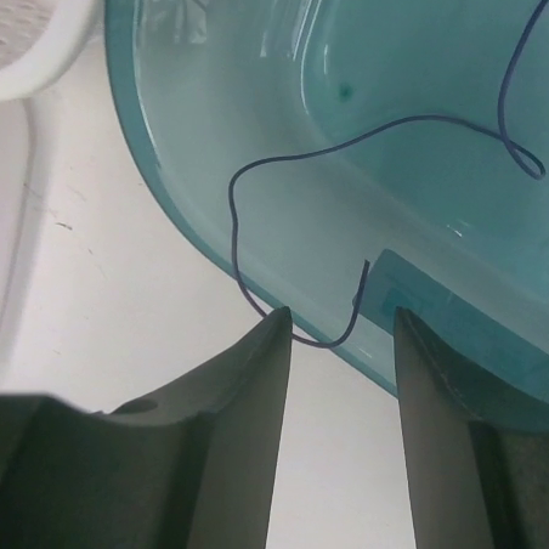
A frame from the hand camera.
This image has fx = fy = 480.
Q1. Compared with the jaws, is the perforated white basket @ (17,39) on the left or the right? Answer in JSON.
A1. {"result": "left"}

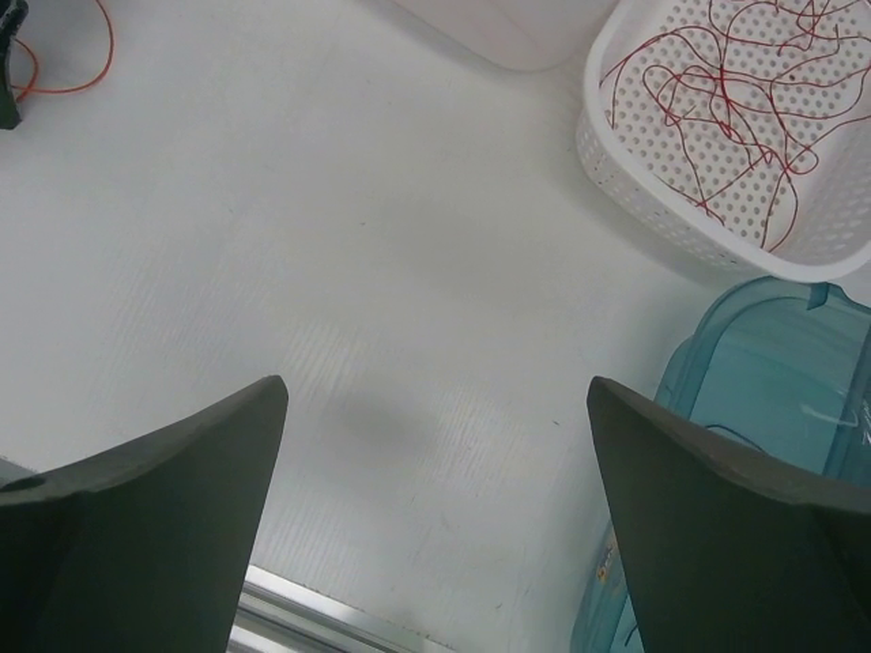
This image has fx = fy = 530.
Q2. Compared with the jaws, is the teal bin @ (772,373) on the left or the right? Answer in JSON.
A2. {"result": "right"}

